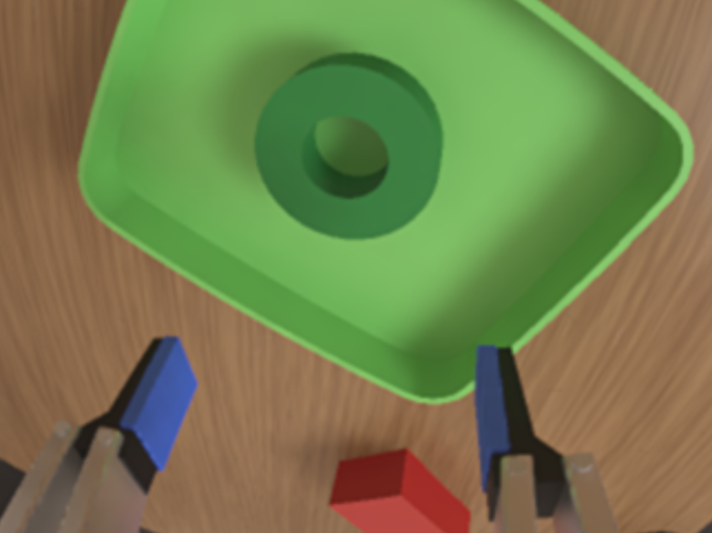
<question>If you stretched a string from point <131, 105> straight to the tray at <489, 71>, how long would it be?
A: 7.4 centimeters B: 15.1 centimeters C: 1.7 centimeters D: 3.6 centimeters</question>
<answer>B</answer>
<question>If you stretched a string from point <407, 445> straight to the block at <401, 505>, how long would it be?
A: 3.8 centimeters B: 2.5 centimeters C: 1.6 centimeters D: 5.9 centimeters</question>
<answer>A</answer>
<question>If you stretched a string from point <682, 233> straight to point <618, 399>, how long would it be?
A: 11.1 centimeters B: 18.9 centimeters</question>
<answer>A</answer>
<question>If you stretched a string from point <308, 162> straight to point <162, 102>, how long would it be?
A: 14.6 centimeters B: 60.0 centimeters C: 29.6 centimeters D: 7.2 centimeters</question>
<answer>D</answer>
